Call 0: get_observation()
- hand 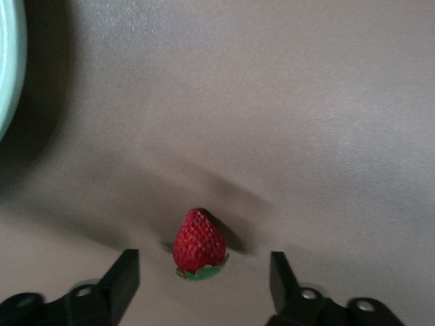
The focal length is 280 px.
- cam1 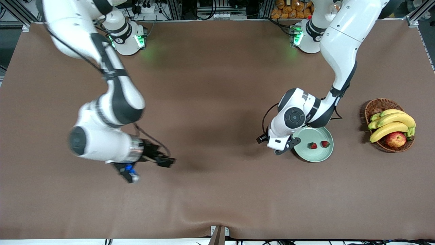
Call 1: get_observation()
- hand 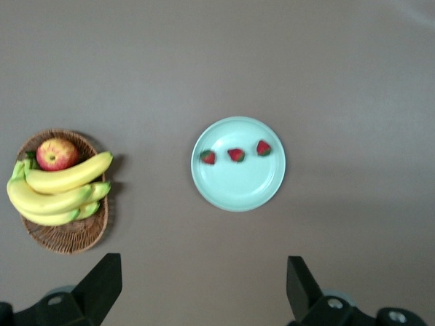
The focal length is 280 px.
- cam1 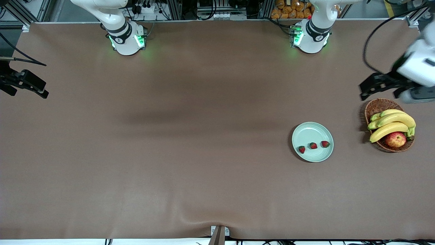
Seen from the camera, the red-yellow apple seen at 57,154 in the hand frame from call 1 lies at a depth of 573 millimetres.
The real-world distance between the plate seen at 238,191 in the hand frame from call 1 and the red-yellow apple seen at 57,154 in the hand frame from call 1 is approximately 382 millimetres.
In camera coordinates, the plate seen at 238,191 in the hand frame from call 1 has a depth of 622 millimetres.
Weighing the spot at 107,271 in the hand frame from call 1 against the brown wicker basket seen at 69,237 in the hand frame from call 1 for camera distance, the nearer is the spot at 107,271 in the hand frame from call 1.
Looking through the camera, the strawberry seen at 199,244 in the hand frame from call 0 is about 149 millimetres away.
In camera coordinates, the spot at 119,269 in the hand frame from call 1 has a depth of 148 millimetres.
